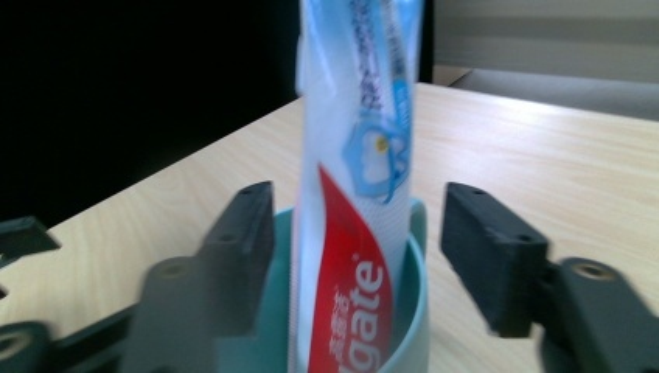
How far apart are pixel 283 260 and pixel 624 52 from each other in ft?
4.360

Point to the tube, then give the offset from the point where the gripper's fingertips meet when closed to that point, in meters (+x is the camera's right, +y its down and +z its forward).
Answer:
(355, 193), offset (-0.002, -0.007, -0.023)

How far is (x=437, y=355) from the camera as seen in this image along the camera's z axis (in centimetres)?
18.3

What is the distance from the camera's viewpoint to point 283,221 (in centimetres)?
15.7

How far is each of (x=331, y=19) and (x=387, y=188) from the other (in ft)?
0.148

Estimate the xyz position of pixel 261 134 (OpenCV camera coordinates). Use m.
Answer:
(-0.091, -0.073, 0.466)

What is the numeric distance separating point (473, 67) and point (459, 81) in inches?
15.16

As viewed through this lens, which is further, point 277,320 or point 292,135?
point 292,135

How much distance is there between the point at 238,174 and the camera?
393mm

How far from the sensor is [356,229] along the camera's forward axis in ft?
0.296

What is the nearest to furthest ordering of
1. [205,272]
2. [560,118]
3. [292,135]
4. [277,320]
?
[205,272] → [277,320] → [560,118] → [292,135]

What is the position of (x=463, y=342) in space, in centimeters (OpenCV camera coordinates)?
(7.5, 8.5, 18.4)

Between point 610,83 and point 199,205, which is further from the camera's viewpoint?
point 610,83

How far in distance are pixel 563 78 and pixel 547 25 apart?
0.232 m

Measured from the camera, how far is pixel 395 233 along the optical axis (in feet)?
0.307

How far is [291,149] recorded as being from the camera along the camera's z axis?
411 millimetres

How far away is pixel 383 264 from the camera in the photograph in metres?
0.093

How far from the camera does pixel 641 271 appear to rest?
0.192m
